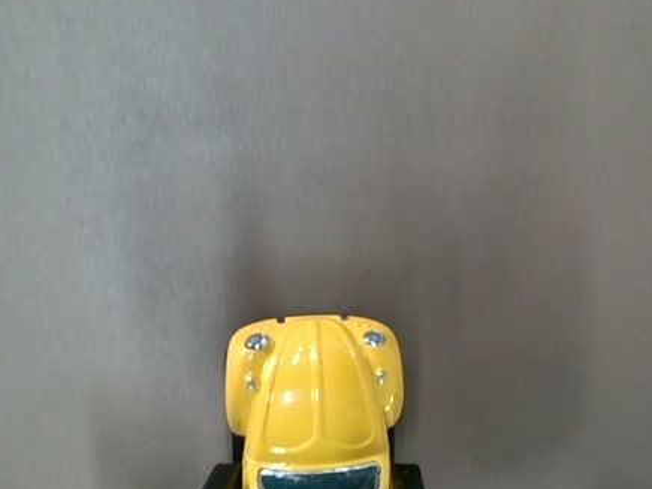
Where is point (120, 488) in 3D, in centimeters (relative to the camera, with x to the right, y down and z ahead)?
(-5.8, 6.9, 16.2)

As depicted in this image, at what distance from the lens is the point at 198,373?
0.16 m

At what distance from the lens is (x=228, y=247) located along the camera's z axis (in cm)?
16.2

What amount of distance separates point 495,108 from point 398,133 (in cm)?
2.9

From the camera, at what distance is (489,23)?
0.541ft

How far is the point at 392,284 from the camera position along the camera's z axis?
166mm

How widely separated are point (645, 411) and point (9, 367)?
18.7 cm

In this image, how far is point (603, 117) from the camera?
168 mm

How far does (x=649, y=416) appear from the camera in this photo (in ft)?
0.57

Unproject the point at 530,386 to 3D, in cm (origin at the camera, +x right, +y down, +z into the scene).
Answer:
(6.2, 4.3, 17.0)

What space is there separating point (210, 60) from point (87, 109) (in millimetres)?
35

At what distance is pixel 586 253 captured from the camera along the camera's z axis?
0.17 meters

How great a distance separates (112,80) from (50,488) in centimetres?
11.4

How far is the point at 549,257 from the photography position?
16.9 cm

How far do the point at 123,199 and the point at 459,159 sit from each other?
0.308 ft

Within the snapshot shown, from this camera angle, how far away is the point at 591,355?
17.1cm

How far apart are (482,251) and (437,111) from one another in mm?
42

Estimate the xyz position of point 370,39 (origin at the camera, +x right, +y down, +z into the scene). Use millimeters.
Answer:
(12, -56, 163)
